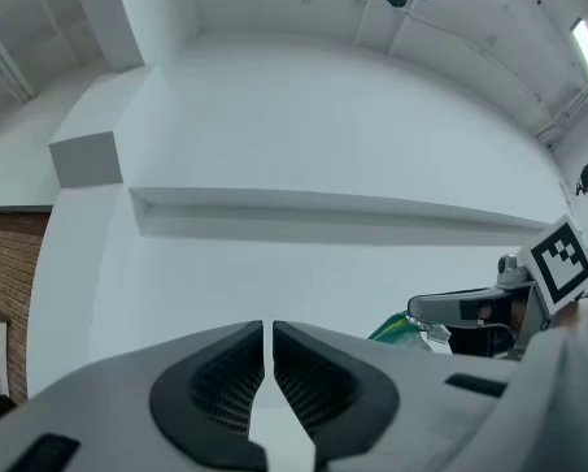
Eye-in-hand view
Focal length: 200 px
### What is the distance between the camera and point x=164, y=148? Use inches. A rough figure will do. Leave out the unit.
27

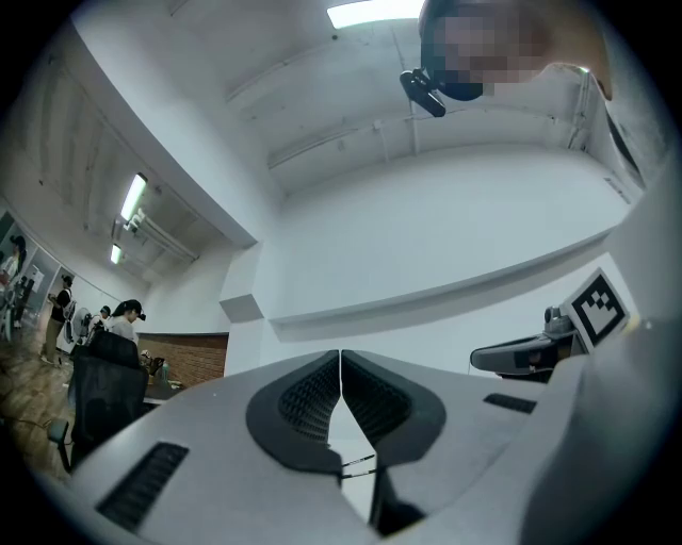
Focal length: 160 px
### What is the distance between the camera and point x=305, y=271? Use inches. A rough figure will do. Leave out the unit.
48

